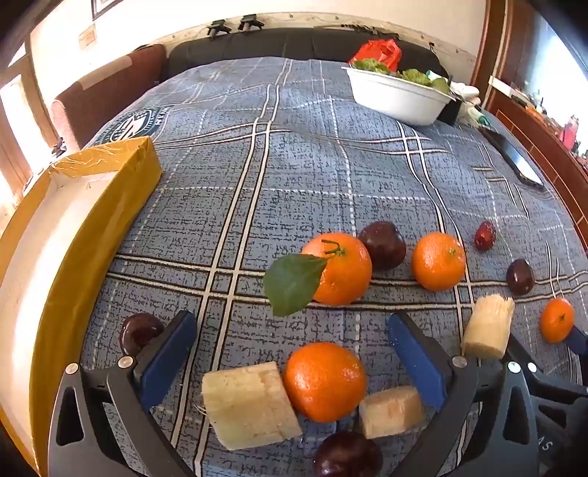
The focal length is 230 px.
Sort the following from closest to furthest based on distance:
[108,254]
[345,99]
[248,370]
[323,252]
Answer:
1. [248,370]
2. [323,252]
3. [108,254]
4. [345,99]

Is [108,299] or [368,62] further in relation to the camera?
[368,62]

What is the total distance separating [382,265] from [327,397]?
3.02 inches

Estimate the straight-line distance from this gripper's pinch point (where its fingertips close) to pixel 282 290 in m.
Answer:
0.058

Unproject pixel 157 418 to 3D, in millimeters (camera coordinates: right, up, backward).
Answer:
(-71, -89, -75)

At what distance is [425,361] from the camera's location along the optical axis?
6.5 centimetres

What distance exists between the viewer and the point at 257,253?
0.438ft

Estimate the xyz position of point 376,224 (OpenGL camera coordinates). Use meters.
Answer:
(0.047, 0.013, -0.121)

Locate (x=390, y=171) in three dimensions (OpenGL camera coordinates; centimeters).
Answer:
(8.1, 6.3, -16.9)

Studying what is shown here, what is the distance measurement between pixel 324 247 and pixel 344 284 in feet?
0.062

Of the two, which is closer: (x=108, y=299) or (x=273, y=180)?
(x=108, y=299)

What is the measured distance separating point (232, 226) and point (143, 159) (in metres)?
0.101

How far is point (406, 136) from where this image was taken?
188 mm

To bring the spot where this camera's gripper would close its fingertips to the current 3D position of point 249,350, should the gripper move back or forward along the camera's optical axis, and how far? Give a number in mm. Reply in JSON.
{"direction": "back", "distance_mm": 29}

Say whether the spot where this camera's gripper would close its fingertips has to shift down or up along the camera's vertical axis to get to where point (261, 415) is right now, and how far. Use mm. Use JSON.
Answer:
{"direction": "down", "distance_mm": 23}

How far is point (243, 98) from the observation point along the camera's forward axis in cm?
26.7

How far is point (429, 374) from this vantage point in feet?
0.200

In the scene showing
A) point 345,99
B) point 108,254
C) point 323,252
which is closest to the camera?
point 323,252

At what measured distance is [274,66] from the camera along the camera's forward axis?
0.393 metres

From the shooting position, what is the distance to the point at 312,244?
0.347ft

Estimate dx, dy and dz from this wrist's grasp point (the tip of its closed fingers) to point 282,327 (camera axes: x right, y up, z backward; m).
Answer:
(-0.005, -0.006, 0.021)

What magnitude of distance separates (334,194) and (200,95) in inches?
12.50

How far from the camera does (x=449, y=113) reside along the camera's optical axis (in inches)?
9.37

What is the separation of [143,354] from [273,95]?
0.313 meters

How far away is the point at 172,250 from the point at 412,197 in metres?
0.177

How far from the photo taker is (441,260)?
10.2 cm

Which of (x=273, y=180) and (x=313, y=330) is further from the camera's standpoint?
(x=273, y=180)
